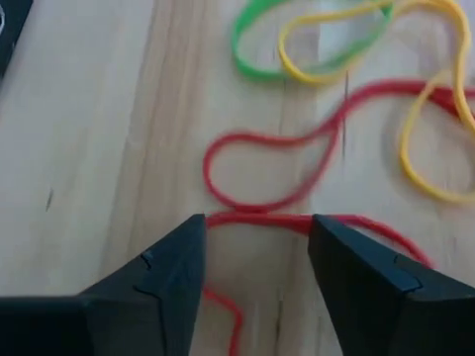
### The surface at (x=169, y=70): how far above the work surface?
Its height is 0.0 cm.

